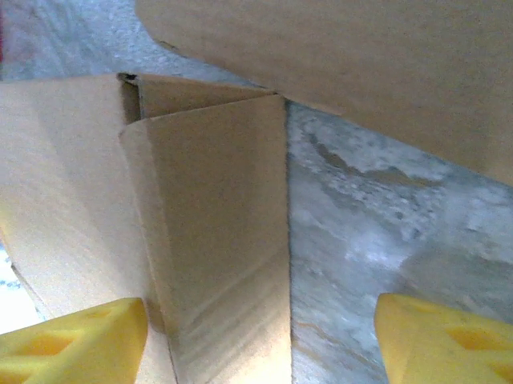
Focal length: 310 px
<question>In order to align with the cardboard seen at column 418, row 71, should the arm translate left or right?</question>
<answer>Right.</answer>
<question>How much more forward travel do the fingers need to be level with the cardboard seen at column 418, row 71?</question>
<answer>Around 6 millimeters.</answer>
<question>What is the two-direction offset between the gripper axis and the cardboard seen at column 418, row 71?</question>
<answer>Right 36 millimeters, then up 67 millimeters.</answer>
